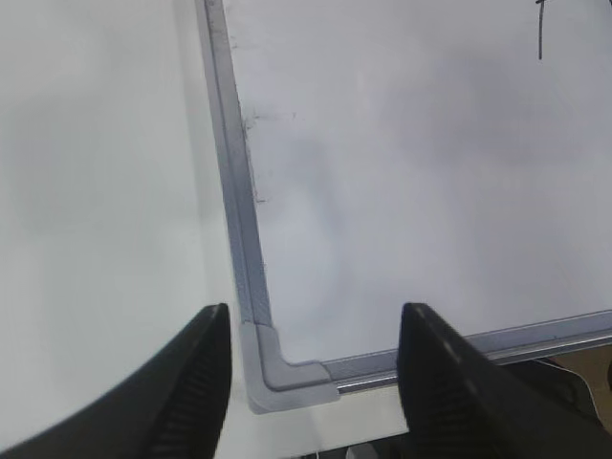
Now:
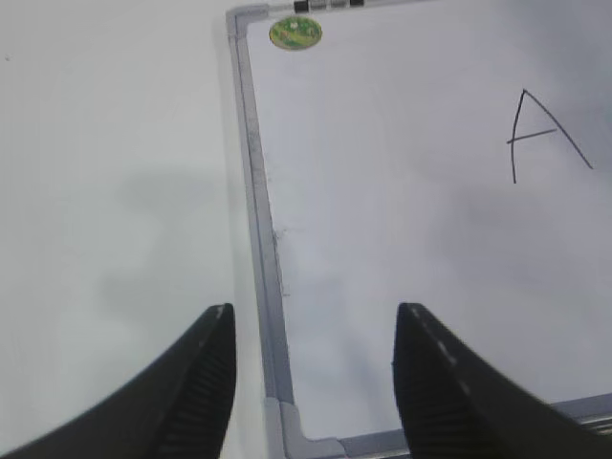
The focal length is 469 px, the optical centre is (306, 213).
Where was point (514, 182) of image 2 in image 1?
[539, 58]
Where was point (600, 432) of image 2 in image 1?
[597, 352]
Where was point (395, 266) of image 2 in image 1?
[390, 166]
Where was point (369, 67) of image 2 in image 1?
out of view
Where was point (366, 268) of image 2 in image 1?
[356, 168]
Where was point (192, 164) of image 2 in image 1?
[129, 21]
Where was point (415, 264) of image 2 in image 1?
[413, 163]
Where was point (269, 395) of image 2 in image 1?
[245, 319]
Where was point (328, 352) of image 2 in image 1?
[310, 269]
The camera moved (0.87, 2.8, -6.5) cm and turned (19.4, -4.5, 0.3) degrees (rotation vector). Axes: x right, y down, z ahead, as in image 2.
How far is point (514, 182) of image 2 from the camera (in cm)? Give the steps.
In image 1: (539, 58)
Lens distortion: small
Without the rotation = (539, 58) rotated by (-19.4, 4.5, -0.3) degrees = (573, 218)
Parallax in x = 573 − 514 = 59 px
Pixels from centre = 573 − 306 = 267 px
Depth = (focal length × move right − pixels from centre × move ahead) ÷ parallax = (469 × 0.87 − 267 × (-6.5)) ÷ 59 = (408.03 − (-1735.5)) ÷ 59 = 2143.53 ÷ 59 = 36.3 cm
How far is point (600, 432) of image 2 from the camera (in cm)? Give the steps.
In image 1: (597, 352)
Lens distortion: small
Without the rotation = (597, 352) rotated by (-19.4, 4.5, -0.3) degrees = (716, 567)
Parallax in y = 567 − 432 = 135 px
Pixels from centre = 567 − 213 = 354 px
Depth = (focal length × move down − pixels from centre × move ahead) ÷ parallax = (469 × 2.8 − 354 × (-6.5)) ÷ 135 = (1313.2 − (-2301)) ÷ 135 = 3614.2 ÷ 135 = 26.8 cm
